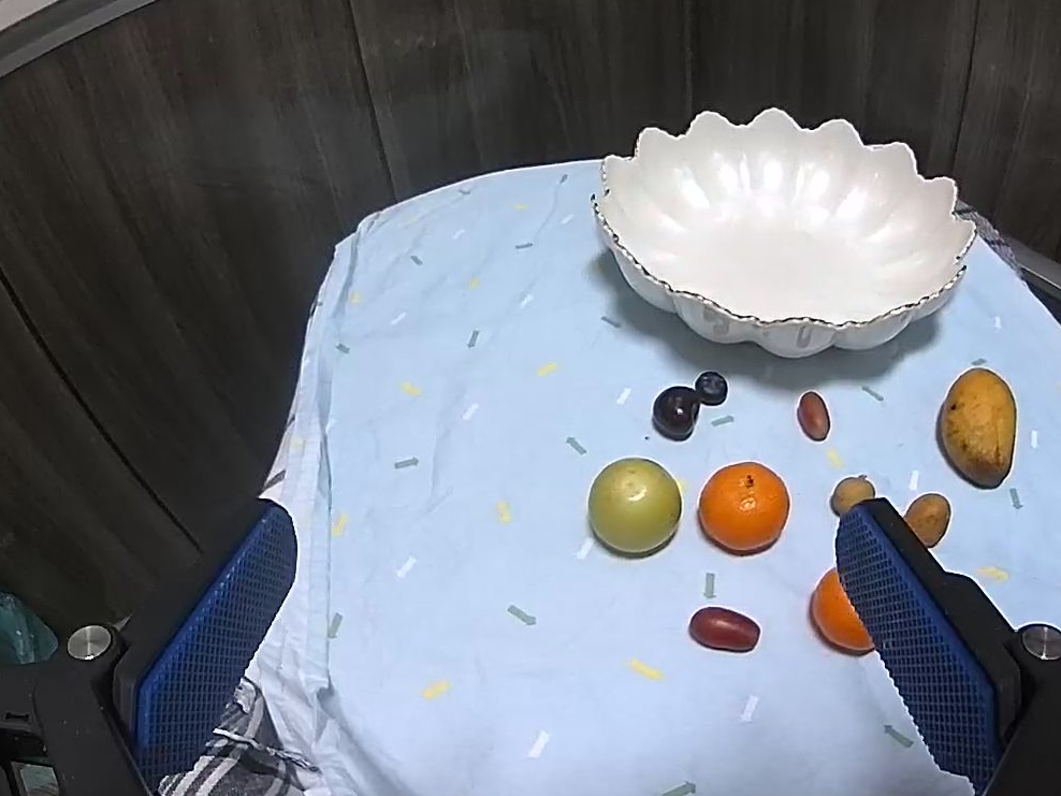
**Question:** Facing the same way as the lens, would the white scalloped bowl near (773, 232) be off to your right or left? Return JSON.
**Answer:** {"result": "right"}

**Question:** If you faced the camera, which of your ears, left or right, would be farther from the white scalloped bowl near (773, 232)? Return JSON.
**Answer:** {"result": "right"}

